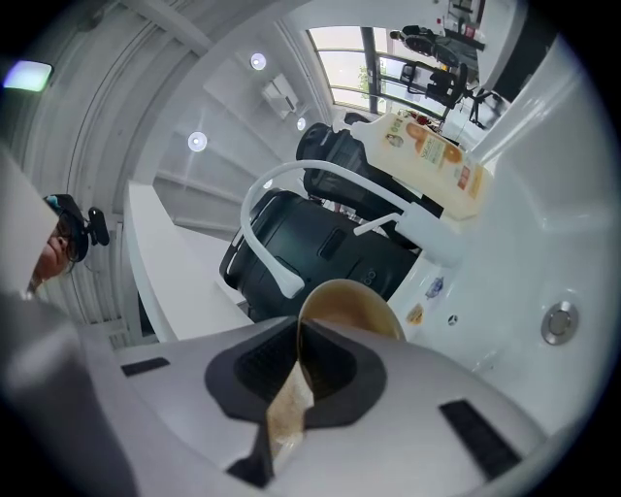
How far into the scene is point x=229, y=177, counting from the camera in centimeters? 404.5
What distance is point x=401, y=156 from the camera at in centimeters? 18.3
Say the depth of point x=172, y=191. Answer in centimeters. 288.1
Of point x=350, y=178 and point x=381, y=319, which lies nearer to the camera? point x=381, y=319
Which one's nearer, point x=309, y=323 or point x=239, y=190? point x=309, y=323
